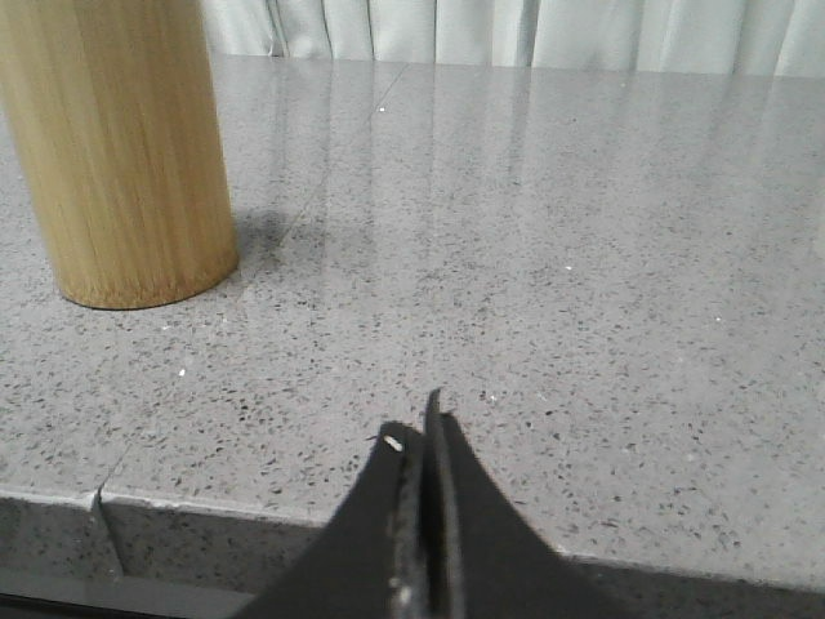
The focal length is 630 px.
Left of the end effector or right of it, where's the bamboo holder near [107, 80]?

left

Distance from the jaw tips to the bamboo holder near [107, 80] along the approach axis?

Something like 140 mm.

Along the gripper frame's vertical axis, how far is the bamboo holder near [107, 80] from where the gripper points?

Shift 62 mm up.

